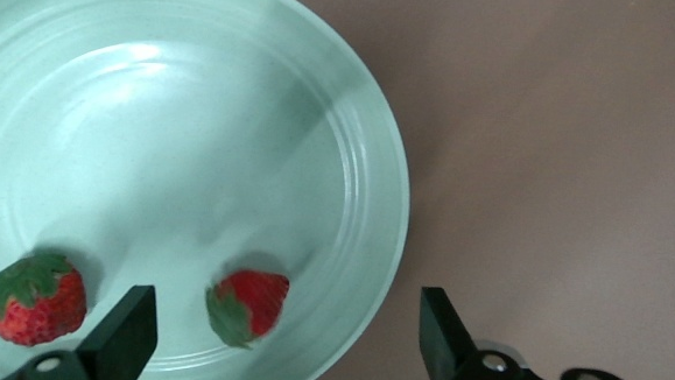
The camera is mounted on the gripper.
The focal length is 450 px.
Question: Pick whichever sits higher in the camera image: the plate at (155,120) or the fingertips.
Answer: In the camera image, the plate at (155,120) appears higher than the fingertips.

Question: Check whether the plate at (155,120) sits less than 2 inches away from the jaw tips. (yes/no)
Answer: no

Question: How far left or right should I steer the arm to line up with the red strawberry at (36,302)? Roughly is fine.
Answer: My estimate is 9 centimetres left.

